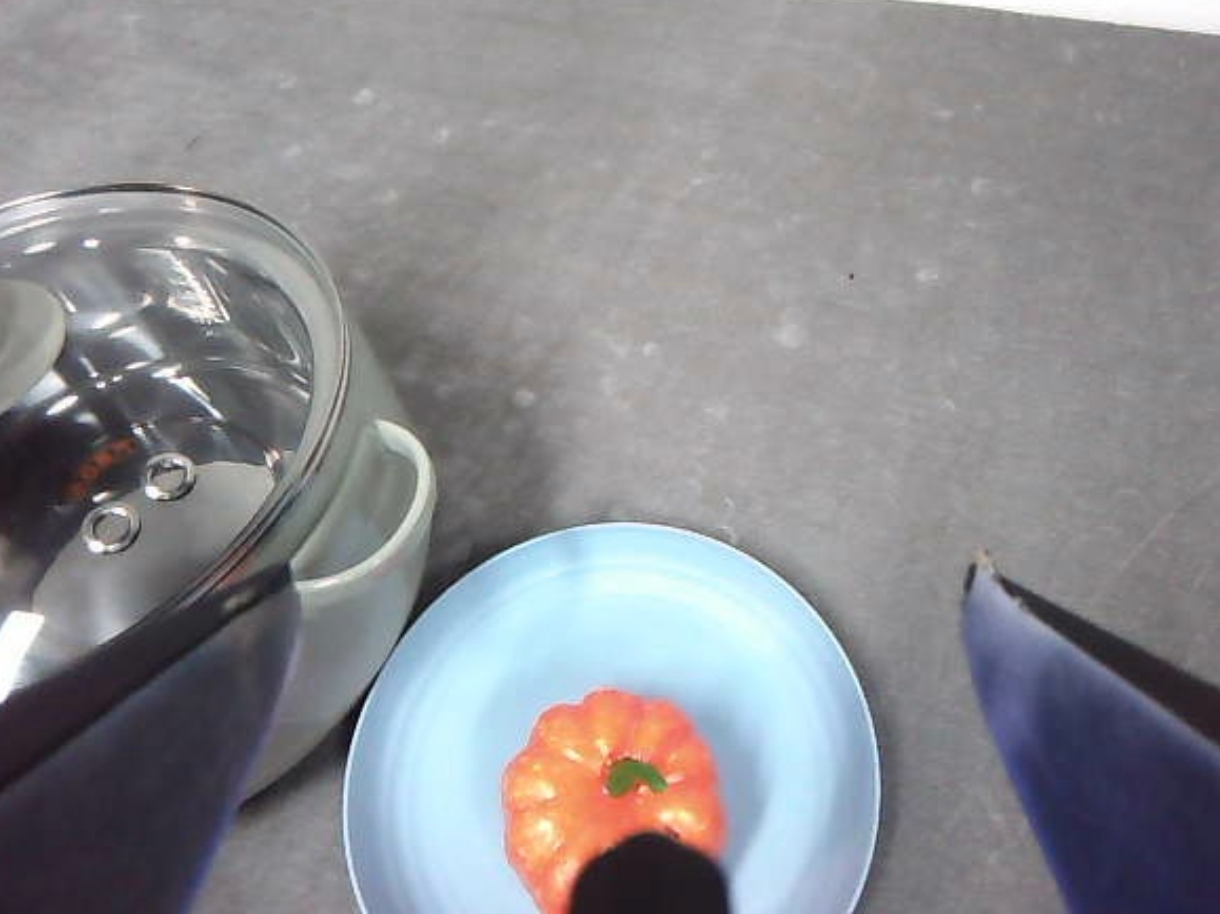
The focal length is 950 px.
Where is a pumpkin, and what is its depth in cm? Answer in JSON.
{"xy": [612, 801], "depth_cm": 31.4}
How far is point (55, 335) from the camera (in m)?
0.314
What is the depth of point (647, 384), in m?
0.494
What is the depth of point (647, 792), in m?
0.315
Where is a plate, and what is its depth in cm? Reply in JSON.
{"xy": [763, 639], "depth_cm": 39.6}
